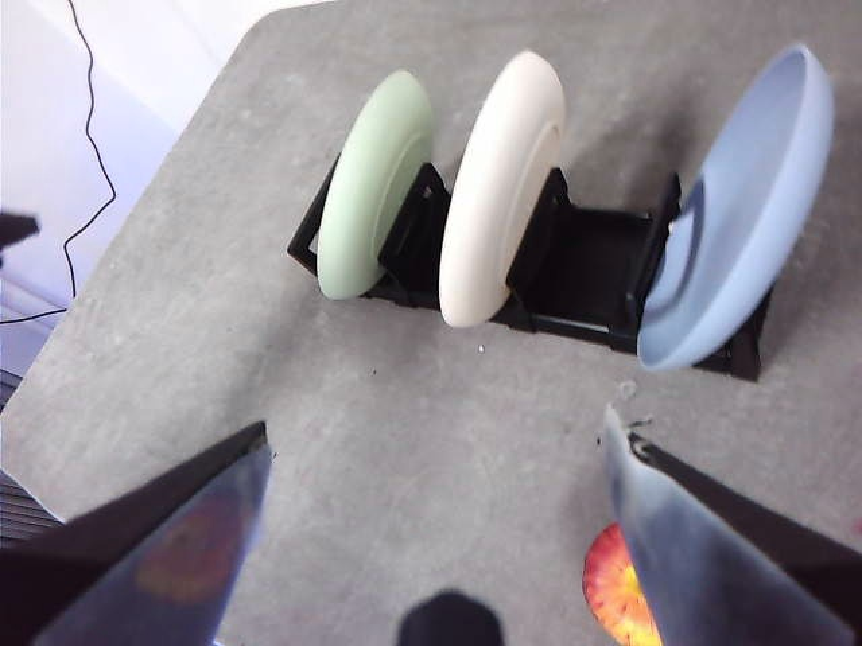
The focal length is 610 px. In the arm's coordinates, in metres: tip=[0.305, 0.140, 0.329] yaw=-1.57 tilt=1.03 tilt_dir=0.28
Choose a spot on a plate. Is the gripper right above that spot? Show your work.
Plate: pixel (513, 147)
Going straight down, the gripper lands at: (635, 615)
Offset right in the image ~ -0.010 m
Offset up in the image ~ 0.235 m
Image right, in the arm's axes = (cos(yaw), sin(yaw)) = (cos(-1.57), sin(-1.57)) = (0.001, -1.000)
Image up, in the arm's axes = (-sin(yaw), cos(yaw)) = (1.000, 0.001)
Move = offset right * image right + offset up * image up = -0.010 * (0.001, -1.000) + 0.235 * (1.000, 0.001) = (0.235, 0.010) m
New position = tip + move = (0.305, 0.140) + (0.235, 0.010) = (0.540, 0.150) m
Distance to move = sqrt(0.235**2 + 0.010**2) = 0.235 m
Lined up (within 0.02 m)? 0.235 >= 0.02, so no
